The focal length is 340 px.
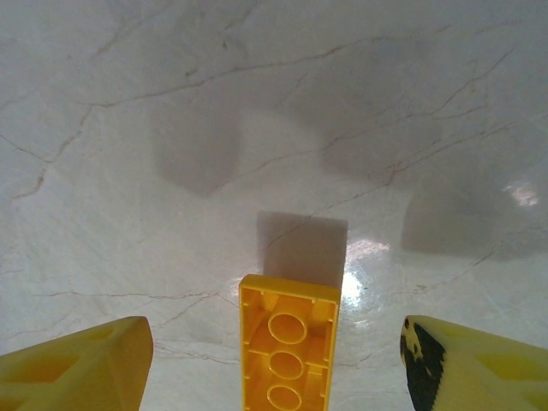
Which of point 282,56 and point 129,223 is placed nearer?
point 282,56

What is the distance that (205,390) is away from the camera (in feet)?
0.533

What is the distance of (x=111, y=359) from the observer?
73 mm

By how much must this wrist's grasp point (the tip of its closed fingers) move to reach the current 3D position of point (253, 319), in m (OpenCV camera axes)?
(-0.007, 0.004, 0.023)

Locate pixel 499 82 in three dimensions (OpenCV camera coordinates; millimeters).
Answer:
(60, -33, 88)

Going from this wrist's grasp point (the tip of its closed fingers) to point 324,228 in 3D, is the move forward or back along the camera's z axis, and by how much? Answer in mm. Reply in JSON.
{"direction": "forward", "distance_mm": 23}

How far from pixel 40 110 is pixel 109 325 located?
3.71 inches

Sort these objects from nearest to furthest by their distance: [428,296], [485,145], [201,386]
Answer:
[485,145]
[428,296]
[201,386]

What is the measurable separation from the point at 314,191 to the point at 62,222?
11.3 cm

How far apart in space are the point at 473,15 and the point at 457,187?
0.046 metres

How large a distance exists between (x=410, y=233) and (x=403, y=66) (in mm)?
51

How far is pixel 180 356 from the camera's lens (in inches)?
6.23

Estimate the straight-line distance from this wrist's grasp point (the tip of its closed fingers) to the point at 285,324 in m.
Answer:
0.021

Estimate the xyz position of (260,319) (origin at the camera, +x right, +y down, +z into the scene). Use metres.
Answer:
(-0.003, 0.040, 0.118)

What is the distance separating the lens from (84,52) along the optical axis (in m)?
0.115

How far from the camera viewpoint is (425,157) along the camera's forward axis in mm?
99

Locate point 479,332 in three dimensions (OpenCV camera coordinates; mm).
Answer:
(48, 29, 77)

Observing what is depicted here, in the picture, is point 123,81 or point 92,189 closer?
point 123,81

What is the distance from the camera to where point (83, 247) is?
14.9 cm

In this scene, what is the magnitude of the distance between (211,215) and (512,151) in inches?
3.82

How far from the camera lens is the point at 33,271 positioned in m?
0.164

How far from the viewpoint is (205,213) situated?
0.126 m

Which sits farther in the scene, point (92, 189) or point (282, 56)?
point (92, 189)

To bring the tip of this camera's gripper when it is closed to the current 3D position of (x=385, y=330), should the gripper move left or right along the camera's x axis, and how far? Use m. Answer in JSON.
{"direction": "right", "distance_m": 0.041}

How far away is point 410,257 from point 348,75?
0.061 m

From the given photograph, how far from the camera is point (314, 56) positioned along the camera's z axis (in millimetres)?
97

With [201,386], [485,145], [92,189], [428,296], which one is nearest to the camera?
[485,145]
